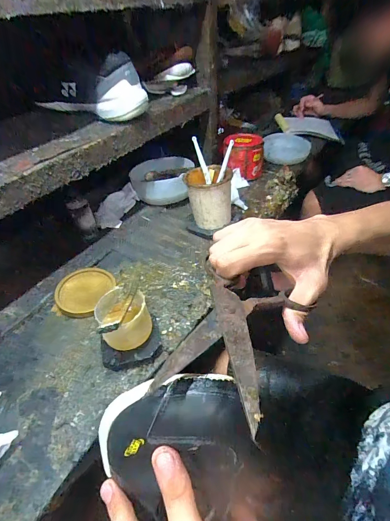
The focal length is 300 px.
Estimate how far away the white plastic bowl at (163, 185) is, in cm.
71.4
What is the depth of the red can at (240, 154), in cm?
80.3
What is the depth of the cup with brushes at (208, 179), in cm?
61.2
